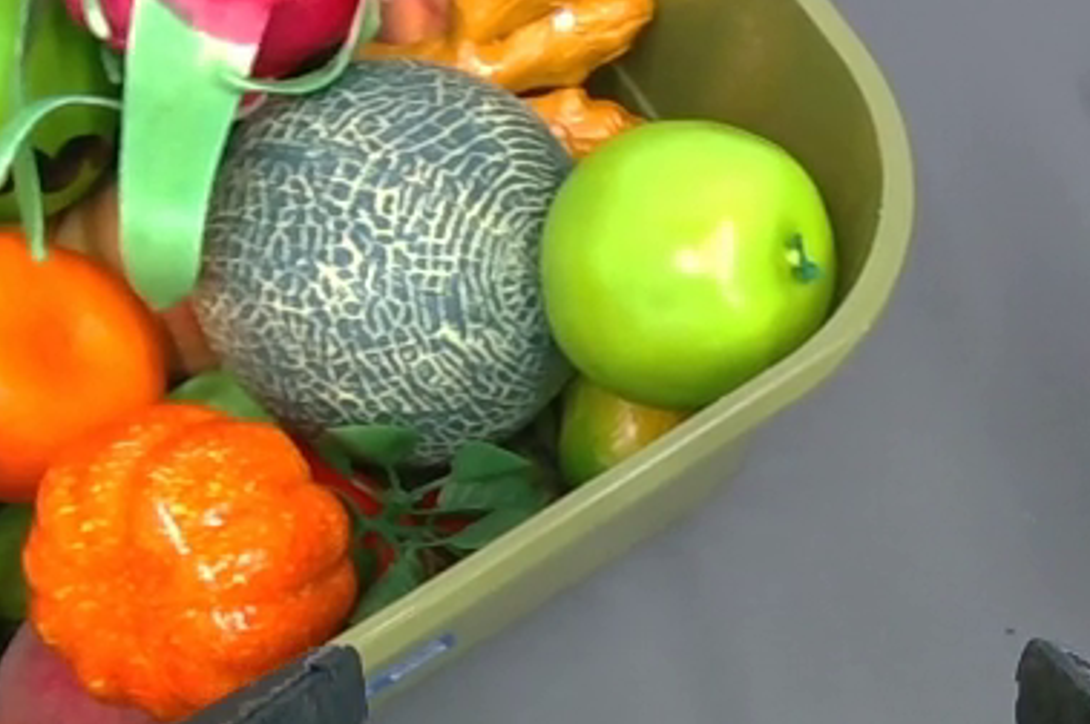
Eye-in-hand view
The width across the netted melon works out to 8.8 centimetres.
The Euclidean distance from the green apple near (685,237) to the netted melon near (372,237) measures 8.1 centimetres.
